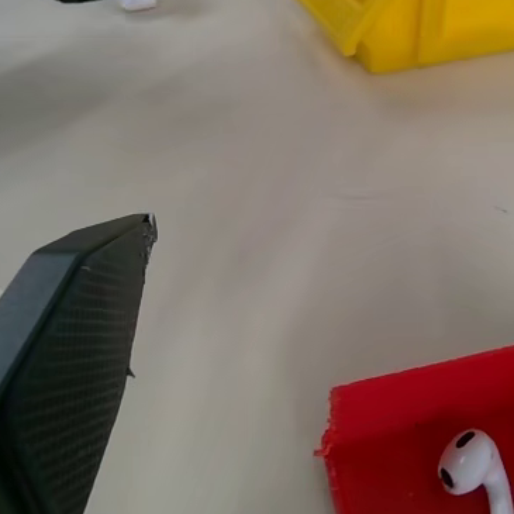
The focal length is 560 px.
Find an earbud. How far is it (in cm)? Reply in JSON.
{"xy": [471, 464], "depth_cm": 16.1}
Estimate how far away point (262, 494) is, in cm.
16.9
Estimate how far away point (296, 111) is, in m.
0.335
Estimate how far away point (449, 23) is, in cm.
35.5
